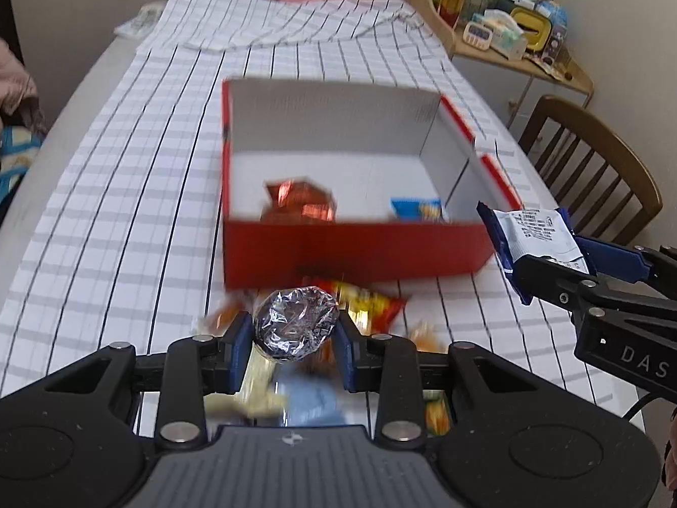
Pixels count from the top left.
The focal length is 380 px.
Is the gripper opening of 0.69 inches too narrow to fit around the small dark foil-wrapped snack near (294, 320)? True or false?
true
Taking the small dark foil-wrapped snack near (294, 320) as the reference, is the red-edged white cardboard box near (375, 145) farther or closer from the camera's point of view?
farther
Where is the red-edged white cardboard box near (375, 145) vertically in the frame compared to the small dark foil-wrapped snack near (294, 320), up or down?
up
